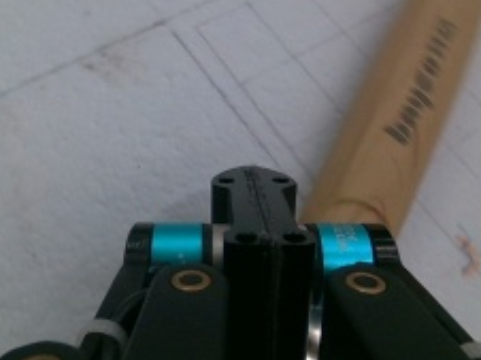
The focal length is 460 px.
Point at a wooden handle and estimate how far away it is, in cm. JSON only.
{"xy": [369, 180], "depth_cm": 9.6}
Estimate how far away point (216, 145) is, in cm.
12.1
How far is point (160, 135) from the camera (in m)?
0.121
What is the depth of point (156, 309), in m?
0.064
